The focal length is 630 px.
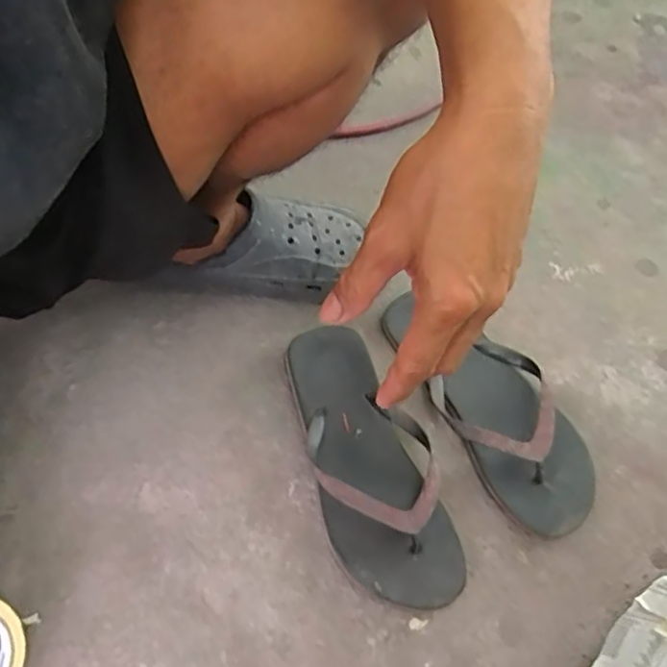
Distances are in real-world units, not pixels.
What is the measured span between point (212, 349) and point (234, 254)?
9.9 centimetres

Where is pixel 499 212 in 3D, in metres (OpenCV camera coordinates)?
(0.076, -0.056, 0.289)

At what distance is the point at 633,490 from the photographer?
577 mm

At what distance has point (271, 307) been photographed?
658 mm

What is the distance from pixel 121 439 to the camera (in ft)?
1.87

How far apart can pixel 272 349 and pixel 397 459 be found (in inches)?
6.60

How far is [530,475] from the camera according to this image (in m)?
0.56

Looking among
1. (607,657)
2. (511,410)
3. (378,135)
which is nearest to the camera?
(607,657)

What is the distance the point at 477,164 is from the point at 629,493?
0.42 metres

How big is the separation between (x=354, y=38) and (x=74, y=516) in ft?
1.43

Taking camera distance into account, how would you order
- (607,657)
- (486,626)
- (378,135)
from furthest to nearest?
1. (378,135)
2. (486,626)
3. (607,657)

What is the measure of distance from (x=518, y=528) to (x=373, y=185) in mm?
422

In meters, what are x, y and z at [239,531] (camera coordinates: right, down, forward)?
(-0.081, 0.171, 0.540)

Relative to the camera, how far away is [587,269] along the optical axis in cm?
70.3

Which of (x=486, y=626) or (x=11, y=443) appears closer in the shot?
(x=486, y=626)

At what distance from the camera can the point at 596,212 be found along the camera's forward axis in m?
0.75

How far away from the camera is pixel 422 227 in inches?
11.45

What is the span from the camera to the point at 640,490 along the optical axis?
578mm

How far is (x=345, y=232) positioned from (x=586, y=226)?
30.0 cm

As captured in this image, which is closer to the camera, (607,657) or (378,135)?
(607,657)

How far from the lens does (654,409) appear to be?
0.63 metres

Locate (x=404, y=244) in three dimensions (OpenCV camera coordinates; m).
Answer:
(0.034, -0.043, 0.302)

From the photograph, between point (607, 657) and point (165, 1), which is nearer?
point (165, 1)
